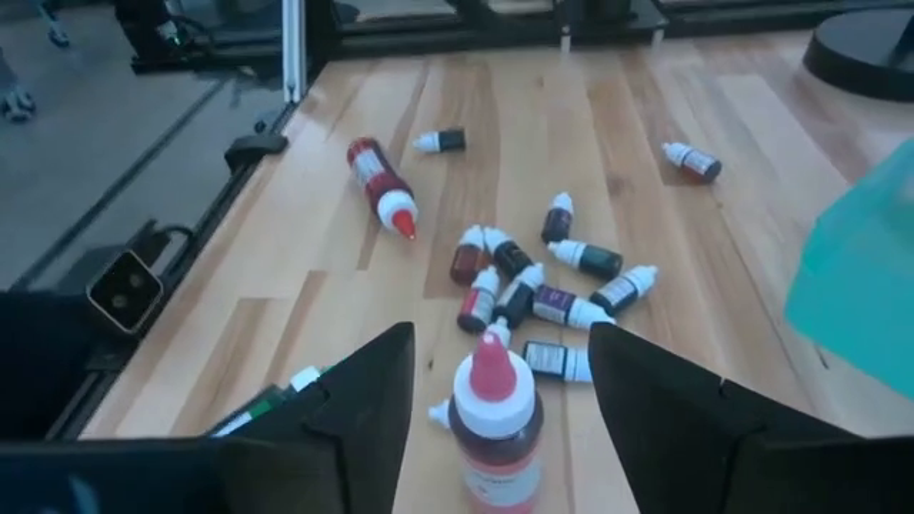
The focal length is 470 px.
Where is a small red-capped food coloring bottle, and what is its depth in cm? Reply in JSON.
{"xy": [386, 187], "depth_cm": 34.6}
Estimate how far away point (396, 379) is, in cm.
8.5
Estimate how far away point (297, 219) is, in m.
0.38
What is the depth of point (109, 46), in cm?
334.7
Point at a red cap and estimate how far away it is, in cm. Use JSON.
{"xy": [493, 376], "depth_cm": 14.5}
